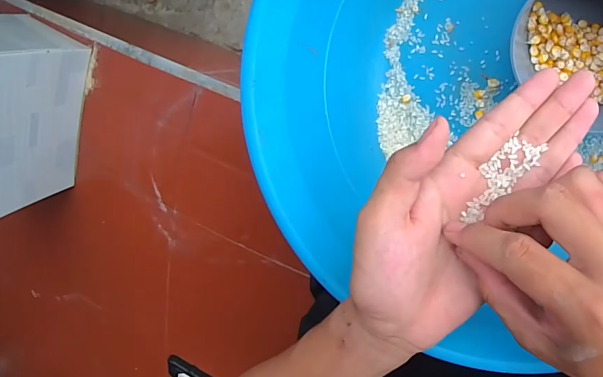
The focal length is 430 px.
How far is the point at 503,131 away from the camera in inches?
8.43

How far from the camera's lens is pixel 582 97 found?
0.650 feet

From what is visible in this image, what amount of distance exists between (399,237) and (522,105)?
10.1cm

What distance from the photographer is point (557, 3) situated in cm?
26.4

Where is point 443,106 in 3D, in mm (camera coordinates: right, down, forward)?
(124, -73, 356)

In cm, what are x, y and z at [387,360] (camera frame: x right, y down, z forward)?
(5.0, 11.1, 25.5)

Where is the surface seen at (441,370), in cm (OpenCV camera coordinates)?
(10.5, 15.2, 31.3)

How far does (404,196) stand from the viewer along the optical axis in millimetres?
211

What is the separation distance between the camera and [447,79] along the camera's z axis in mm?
349

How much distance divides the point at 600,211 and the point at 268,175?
0.215 metres

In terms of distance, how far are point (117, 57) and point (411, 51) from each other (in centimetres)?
51.2

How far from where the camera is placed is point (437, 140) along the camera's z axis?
197 millimetres

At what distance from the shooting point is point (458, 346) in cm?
28.0

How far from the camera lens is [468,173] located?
22.2 cm

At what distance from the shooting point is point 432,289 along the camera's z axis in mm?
226
